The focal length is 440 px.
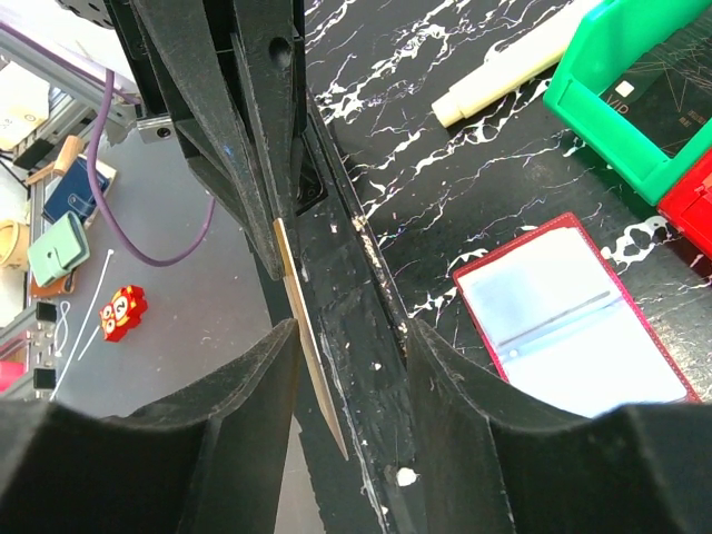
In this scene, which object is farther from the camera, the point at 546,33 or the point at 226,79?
the point at 546,33

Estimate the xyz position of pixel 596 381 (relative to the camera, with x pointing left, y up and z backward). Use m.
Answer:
(-0.161, -0.073, -0.289)

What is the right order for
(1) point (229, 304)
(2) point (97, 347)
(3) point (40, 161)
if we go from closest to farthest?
1. (1) point (229, 304)
2. (2) point (97, 347)
3. (3) point (40, 161)

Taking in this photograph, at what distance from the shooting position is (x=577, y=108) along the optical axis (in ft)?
1.037

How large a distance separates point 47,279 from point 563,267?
70.6 centimetres

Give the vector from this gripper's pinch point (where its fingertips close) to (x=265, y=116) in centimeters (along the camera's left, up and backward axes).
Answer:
(3.1, 7.5, -0.5)

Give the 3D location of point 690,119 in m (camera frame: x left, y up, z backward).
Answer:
(-0.233, 0.106, -0.301)

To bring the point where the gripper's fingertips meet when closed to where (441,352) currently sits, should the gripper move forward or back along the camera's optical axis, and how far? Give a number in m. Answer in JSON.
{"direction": "back", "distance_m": 0.039}

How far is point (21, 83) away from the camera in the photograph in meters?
0.815

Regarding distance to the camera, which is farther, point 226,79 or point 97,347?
point 97,347

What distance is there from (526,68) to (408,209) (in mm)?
153

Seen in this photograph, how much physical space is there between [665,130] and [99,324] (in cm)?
67.4

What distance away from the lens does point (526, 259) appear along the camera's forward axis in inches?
13.21

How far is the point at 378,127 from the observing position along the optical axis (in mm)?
454

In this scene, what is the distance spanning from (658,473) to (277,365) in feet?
0.265

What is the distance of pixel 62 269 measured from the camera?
64.6 centimetres

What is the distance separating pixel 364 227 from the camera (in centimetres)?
43.0

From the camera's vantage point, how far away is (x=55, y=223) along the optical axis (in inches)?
27.26

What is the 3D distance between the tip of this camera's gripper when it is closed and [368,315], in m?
0.254

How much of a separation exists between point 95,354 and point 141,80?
525 millimetres

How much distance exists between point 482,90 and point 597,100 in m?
0.102

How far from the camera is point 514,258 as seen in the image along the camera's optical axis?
0.340 meters

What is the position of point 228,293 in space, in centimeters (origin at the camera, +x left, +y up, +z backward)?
(14.5, -2.5, -49.5)

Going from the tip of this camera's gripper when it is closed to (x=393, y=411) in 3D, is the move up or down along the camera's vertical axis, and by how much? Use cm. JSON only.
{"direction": "down", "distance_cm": 9.7}

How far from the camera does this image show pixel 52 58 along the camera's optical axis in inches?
24.04

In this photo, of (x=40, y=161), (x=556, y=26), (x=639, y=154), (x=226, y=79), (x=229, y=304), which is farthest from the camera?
(x=40, y=161)

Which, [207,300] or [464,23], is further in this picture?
[207,300]
